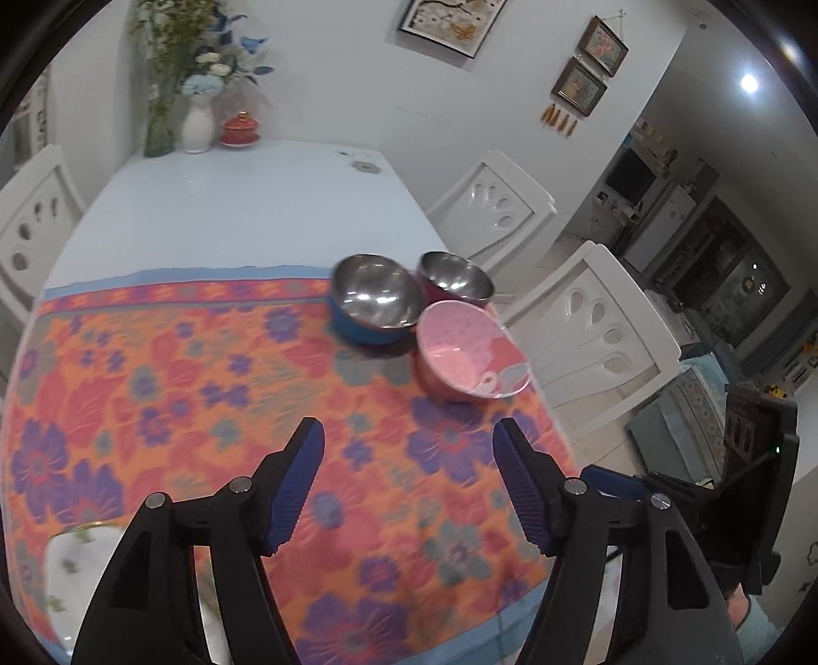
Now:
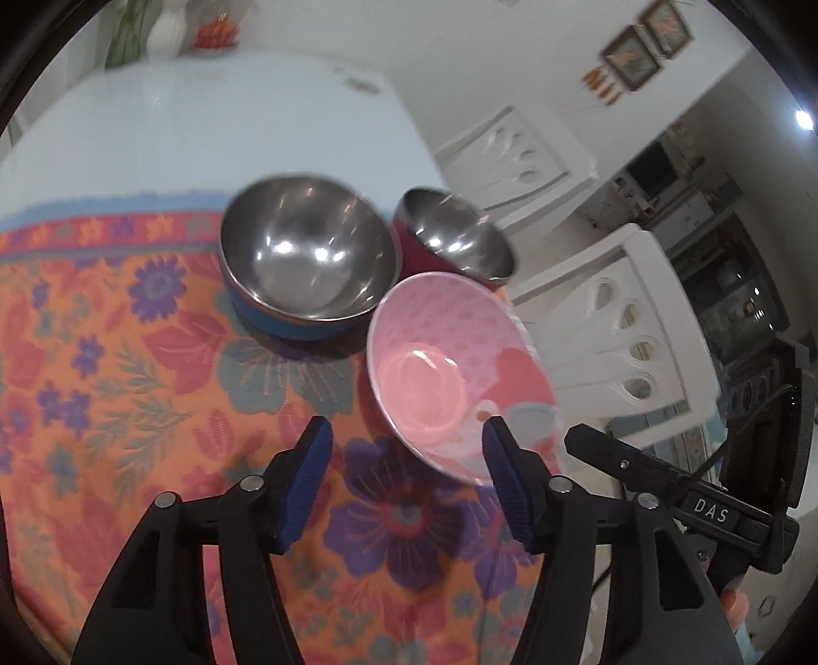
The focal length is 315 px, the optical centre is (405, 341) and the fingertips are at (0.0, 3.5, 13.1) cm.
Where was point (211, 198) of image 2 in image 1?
[298, 270]
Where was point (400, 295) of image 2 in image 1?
[428, 315]
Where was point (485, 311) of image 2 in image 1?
[478, 319]
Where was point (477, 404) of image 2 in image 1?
[483, 375]
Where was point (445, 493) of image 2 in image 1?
[473, 427]
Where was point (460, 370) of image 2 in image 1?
[470, 357]
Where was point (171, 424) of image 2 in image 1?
[308, 396]
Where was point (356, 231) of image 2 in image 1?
[400, 284]
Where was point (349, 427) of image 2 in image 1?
[411, 391]
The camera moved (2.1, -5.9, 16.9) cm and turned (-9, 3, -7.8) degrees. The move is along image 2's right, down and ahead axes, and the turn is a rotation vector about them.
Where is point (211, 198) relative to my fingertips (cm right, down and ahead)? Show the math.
In image 1: (298, 270)
Lens distortion: too large to triangulate
Depth ≈ 22.8 cm
Right of the camera ≈ -17.9 cm
Down from the camera ≈ -13.2 cm
Offset = (right, down, depth) - fingertips = (-17.9, -13.2, 22.8) - (0.0, 3.5, 13.1) = (-17.9, -16.7, 9.7) cm
Between the fingers? no
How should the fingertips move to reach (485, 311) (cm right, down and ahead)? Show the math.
In image 1: (478, 319)
Lens distortion: small
Corrected for the turn = (478, 319) rotated by (9, -3, 7.8) degrees = (468, 278)
Disparity in y = 278 - 311 = -33 px
Pixels from centre = 278 - 341 = -63 px
Depth = (focal length · move down - pixels from centre · move ahead) / disparity = (315 · (-5.9) - (-63) · 16.9) / (-33) = (-1858.5 - (-1064.7)) / (-33) = -793.8 / (-33) = 24.1 cm
Right of the camera ≈ 6.3 cm
Down from the camera ≈ -2.4 cm
Offset = (right, down, depth) - fingertips = (6.3, -2.4, 24.1) - (0.0, 3.5, 13.1) = (6.3, -5.9, 11.0) cm
Between the fingers? no
